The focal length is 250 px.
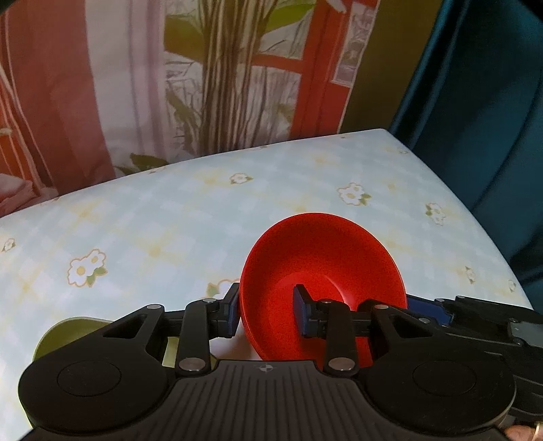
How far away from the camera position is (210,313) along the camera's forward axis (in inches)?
3.97

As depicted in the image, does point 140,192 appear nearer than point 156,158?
Yes

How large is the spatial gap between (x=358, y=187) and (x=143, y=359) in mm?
290

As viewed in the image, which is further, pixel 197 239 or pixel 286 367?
pixel 197 239

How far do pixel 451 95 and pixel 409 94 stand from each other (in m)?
0.111

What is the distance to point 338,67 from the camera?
1.029 ft

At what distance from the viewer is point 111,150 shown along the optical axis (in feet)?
0.939

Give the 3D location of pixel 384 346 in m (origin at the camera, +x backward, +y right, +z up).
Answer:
(-0.069, 0.036, -0.037)

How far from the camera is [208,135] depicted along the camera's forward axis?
33.7cm

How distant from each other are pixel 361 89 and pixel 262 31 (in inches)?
8.21

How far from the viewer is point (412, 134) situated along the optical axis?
49.9 centimetres

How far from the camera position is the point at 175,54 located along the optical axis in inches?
8.91

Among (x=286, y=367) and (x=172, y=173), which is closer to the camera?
(x=286, y=367)

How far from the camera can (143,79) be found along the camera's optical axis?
9.20 inches

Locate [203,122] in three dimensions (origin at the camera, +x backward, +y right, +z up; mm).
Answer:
(-318, -86, 143)

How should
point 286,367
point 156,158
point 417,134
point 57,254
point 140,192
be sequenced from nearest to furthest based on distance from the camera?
point 286,367 → point 57,254 → point 140,192 → point 156,158 → point 417,134

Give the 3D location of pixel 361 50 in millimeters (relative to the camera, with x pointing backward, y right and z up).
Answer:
(-302, 143, 273)

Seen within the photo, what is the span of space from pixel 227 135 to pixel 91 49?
0.230m

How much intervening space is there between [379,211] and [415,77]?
0.399 meters

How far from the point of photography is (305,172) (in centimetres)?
30.3

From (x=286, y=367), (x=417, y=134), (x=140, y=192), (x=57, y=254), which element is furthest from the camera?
(x=417, y=134)

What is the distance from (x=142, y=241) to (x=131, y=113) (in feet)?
0.565

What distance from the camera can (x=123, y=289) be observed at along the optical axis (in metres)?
0.175
